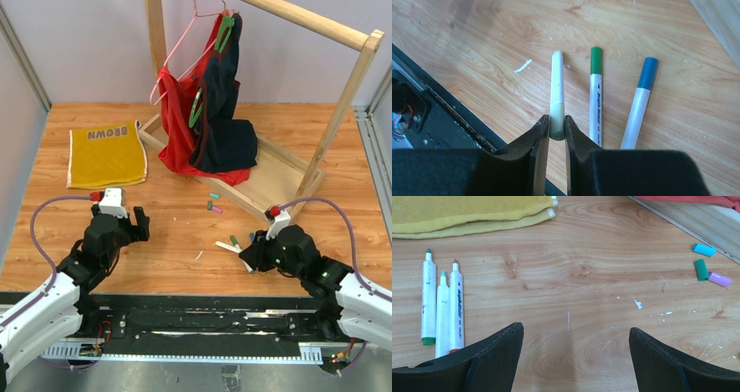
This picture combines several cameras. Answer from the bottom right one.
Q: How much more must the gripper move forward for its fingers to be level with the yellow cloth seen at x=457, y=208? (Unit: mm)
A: 169 mm
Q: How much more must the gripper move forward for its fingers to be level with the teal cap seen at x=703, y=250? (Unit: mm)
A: 172 mm
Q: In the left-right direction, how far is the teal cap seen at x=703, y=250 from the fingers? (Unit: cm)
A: right by 18.3 cm
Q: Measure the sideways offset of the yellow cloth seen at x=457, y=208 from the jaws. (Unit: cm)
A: left by 15.1 cm
